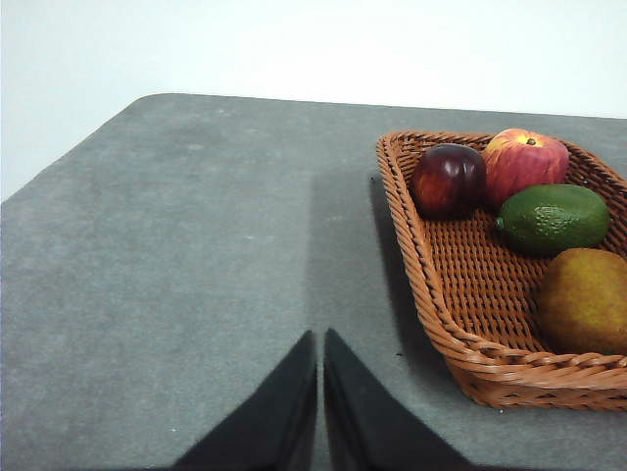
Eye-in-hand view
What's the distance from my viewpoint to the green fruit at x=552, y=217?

12.7 inches

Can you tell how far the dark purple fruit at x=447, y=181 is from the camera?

14.2 inches

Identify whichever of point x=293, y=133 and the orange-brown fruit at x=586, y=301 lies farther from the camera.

point x=293, y=133

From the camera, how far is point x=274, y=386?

3.6 inches

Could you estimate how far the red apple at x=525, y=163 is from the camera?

14.2 inches

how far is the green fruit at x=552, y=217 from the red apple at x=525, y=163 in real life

2.4 inches

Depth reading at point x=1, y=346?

10.2 inches

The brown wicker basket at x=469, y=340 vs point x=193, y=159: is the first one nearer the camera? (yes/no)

yes

